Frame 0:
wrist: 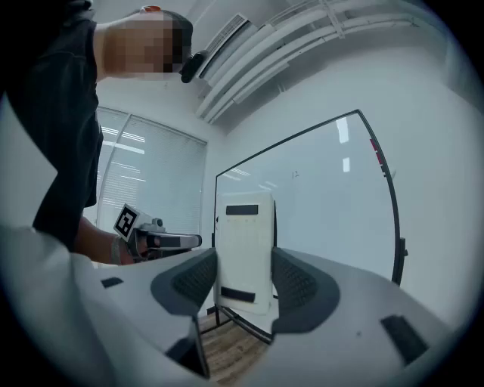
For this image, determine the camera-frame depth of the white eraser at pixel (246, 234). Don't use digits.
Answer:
ten centimetres
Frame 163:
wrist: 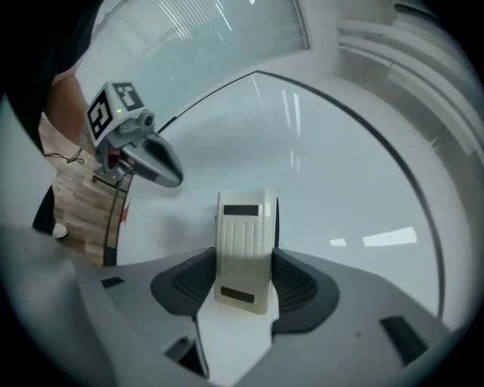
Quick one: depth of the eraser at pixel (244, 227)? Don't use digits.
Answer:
nine centimetres
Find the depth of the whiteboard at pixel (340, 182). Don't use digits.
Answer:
thirteen centimetres
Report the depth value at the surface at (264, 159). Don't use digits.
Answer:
twenty centimetres
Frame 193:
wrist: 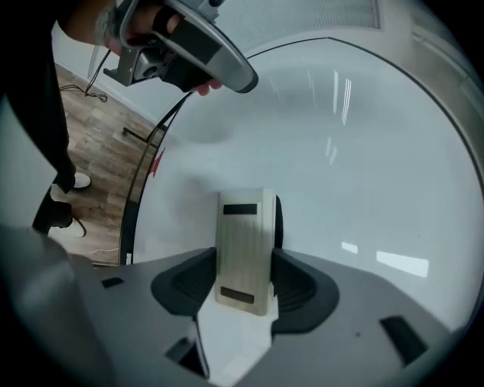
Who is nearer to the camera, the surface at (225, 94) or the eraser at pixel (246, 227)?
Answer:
the eraser at pixel (246, 227)
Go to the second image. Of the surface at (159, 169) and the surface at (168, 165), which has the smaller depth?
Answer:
the surface at (159, 169)
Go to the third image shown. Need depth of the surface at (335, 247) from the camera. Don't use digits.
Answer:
seven centimetres
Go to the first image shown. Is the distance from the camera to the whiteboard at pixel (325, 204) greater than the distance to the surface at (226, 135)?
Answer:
no
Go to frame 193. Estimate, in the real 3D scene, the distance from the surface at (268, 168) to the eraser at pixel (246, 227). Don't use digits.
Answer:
seven centimetres
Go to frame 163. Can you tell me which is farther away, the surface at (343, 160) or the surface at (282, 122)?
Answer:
the surface at (282, 122)
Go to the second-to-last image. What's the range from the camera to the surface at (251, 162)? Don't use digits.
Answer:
twenty-one centimetres
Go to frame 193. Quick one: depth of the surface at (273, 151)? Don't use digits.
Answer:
thirteen centimetres
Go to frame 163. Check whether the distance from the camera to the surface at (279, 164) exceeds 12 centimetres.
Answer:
yes
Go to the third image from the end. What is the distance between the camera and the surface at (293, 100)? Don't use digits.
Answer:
ninety-five centimetres
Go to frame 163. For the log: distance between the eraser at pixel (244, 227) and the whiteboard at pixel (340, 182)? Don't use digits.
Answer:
fifteen centimetres
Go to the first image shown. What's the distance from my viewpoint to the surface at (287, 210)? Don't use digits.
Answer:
fifty-seven centimetres
